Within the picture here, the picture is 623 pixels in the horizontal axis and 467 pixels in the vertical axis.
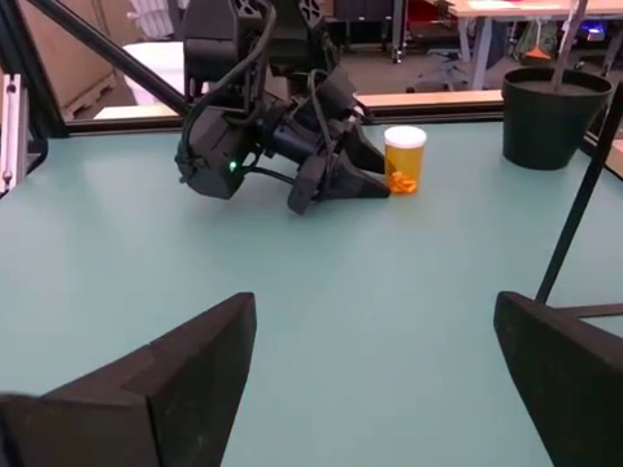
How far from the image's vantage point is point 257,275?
1.192ft

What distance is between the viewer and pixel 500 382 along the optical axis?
0.27m

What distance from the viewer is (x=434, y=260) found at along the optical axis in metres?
0.37

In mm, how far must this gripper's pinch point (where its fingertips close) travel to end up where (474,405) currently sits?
193

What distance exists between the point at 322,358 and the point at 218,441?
0.705 feet

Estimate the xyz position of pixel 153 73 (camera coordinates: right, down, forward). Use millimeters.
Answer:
(-206, -210, 562)

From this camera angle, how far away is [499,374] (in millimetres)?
273

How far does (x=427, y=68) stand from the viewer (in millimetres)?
3404

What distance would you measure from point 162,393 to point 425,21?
3.95 metres

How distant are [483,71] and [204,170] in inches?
99.54

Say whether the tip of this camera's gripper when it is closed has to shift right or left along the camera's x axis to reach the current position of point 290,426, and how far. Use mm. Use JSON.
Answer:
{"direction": "left", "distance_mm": 29}

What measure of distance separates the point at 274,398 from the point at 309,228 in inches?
7.28

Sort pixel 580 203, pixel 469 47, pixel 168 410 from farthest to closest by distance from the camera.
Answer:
pixel 469 47
pixel 580 203
pixel 168 410

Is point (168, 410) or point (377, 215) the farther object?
point (377, 215)

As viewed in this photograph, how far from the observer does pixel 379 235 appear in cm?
40.1

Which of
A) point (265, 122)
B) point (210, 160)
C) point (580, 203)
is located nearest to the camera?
point (580, 203)

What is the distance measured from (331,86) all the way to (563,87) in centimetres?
29.2

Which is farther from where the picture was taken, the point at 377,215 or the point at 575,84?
the point at 575,84

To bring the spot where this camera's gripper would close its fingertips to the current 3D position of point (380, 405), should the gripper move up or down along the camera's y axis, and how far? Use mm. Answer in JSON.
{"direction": "down", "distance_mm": 89}

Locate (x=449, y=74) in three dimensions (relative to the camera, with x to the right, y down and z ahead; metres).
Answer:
(1.024, -1.176, 3.048)

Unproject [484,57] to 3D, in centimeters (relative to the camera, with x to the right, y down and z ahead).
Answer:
(102.4, -103.8, 241.8)

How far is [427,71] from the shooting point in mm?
3313

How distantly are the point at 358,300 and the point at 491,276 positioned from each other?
0.12m

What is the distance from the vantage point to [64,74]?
107.31 inches

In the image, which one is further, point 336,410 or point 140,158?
point 140,158

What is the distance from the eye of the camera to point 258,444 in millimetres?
246

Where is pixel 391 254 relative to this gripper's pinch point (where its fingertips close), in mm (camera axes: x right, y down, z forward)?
(56, 0, 269)
